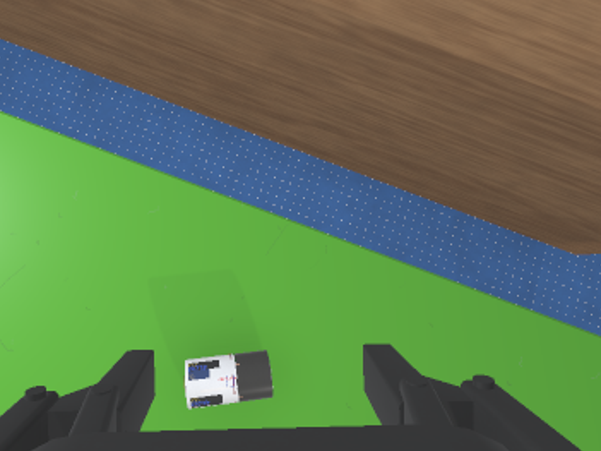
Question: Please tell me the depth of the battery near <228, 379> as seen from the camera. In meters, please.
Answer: 0.349 m from the camera.

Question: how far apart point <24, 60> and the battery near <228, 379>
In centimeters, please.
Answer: They're about 113.1 cm apart.

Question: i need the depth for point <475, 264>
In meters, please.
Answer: Close to 1.277 m.

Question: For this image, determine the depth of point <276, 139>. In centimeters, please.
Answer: Estimated at 119.6 cm.

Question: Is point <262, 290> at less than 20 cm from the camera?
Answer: No.

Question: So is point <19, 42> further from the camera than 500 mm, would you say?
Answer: Yes.

